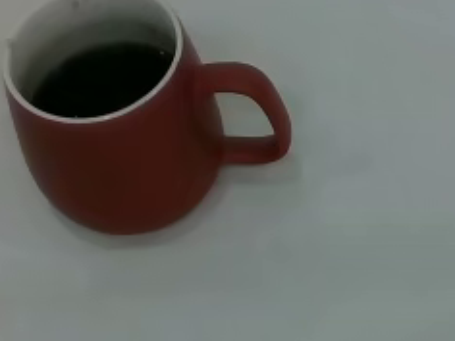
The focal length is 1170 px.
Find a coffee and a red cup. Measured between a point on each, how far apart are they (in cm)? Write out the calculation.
Coffee: at (101, 79), depth ≈ 58.1 cm
Red cup: at (130, 170), depth ≈ 52.9 cm
Gap in the image plane ≈ 5.6 cm
Depth gap = 58.1 − 52.9 = 5.2 cm
Total distance = √(gap in the image plane² + depth gap²) = √(5.6² + 5.2²) = 7.6 cm
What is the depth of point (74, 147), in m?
0.52
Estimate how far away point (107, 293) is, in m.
0.55
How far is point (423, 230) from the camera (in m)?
0.56
